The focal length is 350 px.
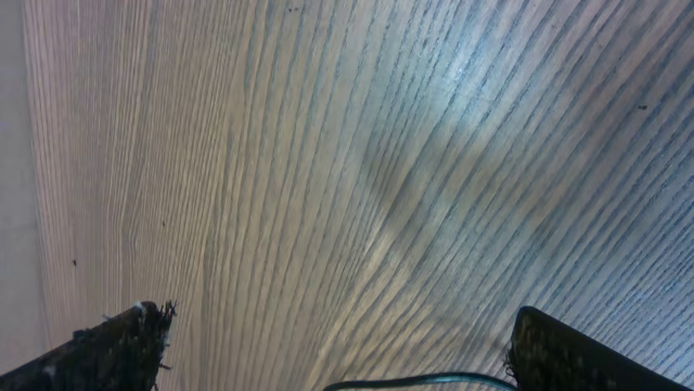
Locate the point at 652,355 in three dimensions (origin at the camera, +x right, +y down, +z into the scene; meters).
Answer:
(0.140, 0.073, 0.158)

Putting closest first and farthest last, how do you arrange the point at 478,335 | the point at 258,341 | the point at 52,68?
1. the point at 478,335
2. the point at 258,341
3. the point at 52,68

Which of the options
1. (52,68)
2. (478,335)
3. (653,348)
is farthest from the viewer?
(52,68)

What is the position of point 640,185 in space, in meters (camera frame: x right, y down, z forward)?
(0.122, -0.004, 0.144)

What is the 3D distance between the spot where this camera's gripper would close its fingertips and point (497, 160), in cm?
11.4

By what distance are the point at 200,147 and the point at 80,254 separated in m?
0.247

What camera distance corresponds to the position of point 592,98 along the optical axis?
0.472ft

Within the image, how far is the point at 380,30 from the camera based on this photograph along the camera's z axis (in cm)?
17.6

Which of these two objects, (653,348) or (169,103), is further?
(169,103)

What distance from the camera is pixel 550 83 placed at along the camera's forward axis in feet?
0.489

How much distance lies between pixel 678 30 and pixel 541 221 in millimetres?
86

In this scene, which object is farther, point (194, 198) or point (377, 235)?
point (194, 198)

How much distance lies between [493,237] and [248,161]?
0.519 ft

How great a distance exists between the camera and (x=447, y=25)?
0.529 feet

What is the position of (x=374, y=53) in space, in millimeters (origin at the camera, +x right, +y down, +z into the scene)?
(16, -72, 180)

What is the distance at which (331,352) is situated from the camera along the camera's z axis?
0.248 meters

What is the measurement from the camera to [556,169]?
0.512ft

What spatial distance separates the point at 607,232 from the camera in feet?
0.504

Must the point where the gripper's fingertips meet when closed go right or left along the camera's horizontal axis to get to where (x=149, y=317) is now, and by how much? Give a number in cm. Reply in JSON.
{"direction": "left", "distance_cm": 4.9}

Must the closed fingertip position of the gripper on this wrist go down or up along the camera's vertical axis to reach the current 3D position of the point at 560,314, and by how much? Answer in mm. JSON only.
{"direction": "down", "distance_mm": 24}

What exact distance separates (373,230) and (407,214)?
0.024 m

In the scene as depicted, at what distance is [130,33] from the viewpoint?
0.258 meters

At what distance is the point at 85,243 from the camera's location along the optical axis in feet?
1.219

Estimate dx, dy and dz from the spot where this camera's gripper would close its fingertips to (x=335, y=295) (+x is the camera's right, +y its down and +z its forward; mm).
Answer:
(-5, 33, 138)

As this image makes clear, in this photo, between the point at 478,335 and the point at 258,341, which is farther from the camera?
the point at 258,341

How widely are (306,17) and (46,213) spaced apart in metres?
0.396

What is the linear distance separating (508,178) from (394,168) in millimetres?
57
